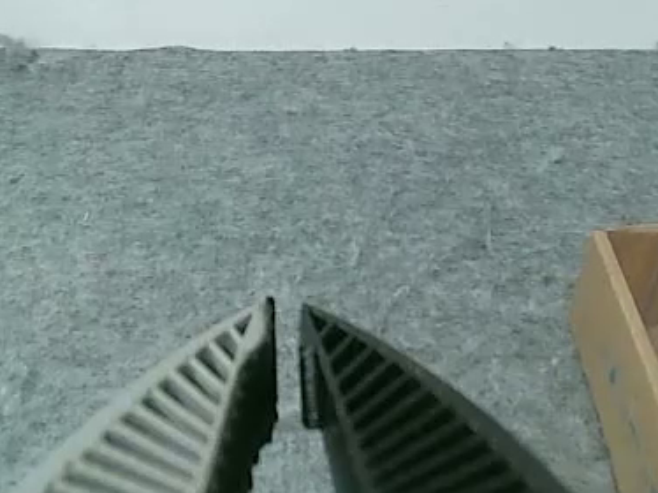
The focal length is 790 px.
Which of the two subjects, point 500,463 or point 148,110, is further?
point 148,110

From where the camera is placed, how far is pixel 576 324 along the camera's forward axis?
279 millimetres

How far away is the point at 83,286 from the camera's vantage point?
0.304m

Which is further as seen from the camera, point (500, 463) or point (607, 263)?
point (607, 263)

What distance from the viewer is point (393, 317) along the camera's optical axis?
11.42 inches

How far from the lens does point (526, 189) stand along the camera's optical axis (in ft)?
1.094

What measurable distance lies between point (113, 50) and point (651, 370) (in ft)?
1.032

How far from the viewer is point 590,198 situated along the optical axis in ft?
1.080

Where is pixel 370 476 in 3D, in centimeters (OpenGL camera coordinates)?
(0.5, -2.7, -9.6)

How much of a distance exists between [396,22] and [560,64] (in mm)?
95

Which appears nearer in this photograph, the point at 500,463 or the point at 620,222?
the point at 500,463

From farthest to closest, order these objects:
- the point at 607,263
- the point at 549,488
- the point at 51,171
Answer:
the point at 51,171 > the point at 607,263 > the point at 549,488

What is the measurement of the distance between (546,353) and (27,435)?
0.174 metres

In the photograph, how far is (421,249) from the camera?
312 mm

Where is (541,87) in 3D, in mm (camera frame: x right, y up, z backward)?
(105, 79, -384)

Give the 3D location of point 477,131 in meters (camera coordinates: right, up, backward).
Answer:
(0.069, 0.053, -0.361)

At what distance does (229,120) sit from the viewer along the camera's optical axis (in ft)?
1.211

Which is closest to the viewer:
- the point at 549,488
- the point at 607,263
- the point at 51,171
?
the point at 549,488

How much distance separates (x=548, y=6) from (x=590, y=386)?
0.244 metres

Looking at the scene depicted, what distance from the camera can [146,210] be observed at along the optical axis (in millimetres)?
330

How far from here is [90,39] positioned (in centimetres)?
44.7

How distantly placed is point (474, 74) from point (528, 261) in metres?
0.126

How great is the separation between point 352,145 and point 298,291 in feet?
0.285
